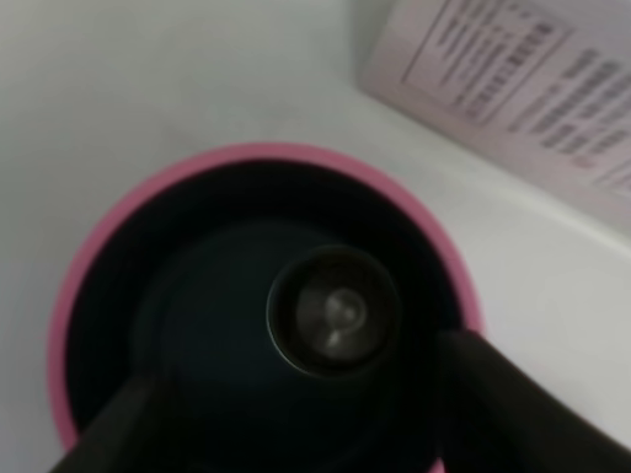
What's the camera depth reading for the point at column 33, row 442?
about 186 millimeters
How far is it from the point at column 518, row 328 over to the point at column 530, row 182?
about 39 millimeters
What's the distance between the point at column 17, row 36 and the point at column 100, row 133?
about 33 millimeters
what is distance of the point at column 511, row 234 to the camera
about 203 millimeters
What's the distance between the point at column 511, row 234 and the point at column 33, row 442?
about 134 millimeters
